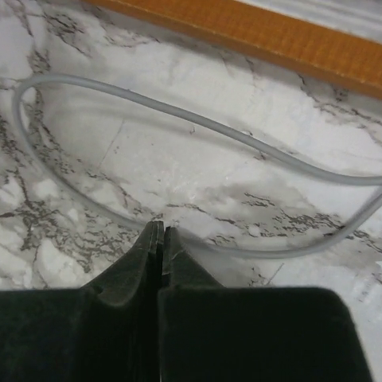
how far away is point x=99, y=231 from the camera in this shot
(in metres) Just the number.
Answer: 0.171
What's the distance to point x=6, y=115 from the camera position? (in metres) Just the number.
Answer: 0.186
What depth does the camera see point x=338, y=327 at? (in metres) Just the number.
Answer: 0.031
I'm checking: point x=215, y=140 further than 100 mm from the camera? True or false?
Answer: true
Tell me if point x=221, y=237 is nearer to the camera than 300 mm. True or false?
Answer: true
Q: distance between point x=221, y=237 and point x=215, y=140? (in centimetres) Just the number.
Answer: 5.0
